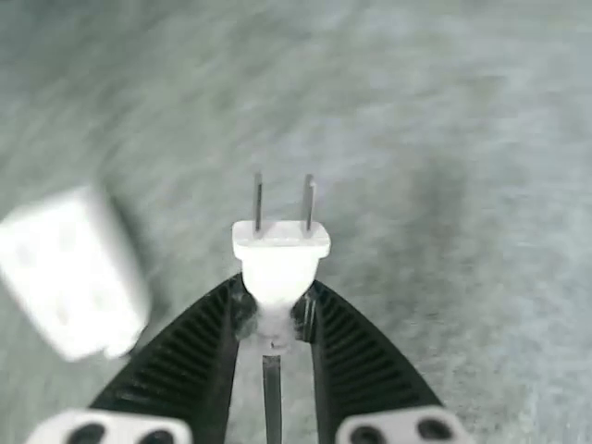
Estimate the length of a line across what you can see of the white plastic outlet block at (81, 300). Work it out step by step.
Physical size ≈ 6.5 cm
Endpoints: (41, 200), (104, 356)
Size in pixels = √((104 − 41)² + (356 − 200)²) = 168 px
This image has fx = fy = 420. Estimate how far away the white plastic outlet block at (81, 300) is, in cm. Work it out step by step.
Distance = focal length × physical size / size in pixels = 420 × 6.5 / 168 = 16.2 cm
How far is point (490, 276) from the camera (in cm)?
19.0
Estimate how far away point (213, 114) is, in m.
0.15
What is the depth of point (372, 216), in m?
0.17
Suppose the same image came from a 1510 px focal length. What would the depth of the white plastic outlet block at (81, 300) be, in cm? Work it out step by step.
Distance = focal length × physical size / size in pixels = 1510 × 6.5 / 168 = 58.4 cm
